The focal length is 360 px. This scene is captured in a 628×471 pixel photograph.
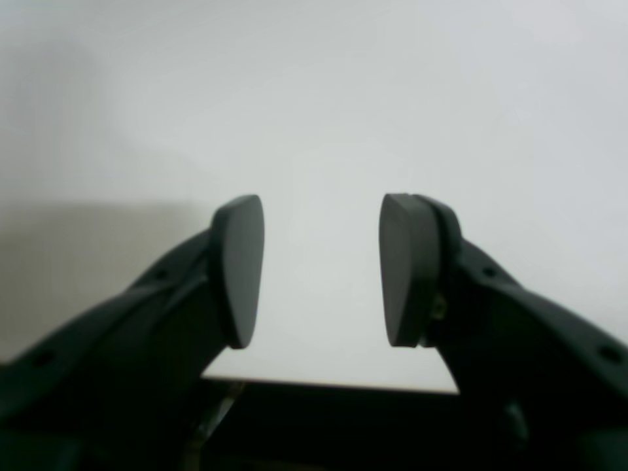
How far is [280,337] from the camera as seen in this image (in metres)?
0.217

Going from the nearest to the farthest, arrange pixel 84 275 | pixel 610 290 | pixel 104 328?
1. pixel 104 328
2. pixel 610 290
3. pixel 84 275

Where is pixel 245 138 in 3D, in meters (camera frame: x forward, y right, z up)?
(0.214, -0.040, 0.057)

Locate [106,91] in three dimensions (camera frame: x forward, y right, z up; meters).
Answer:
(0.228, -0.128, 0.090)

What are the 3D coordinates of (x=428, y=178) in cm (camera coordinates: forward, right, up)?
(19.1, 6.3, 3.1)

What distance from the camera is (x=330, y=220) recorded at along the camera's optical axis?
0.673 ft

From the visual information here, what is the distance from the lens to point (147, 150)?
0.742 feet

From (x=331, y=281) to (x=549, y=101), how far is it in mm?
149

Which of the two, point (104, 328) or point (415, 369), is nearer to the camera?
point (104, 328)

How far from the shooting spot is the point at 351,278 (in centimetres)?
20.4

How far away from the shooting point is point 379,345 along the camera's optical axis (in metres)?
0.203

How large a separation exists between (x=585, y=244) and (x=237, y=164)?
19.4 centimetres

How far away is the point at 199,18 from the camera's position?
0.214 meters

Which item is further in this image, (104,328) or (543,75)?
(543,75)

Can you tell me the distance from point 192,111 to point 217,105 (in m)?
0.016

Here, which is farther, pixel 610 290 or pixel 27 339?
pixel 27 339

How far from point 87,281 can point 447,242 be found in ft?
0.796

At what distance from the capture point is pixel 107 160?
23.1 cm

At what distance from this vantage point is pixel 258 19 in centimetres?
20.7

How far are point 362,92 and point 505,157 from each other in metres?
0.084

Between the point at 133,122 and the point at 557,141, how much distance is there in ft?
0.795

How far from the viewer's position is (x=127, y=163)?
0.229 meters

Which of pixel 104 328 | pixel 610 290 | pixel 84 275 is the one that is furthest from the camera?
pixel 84 275
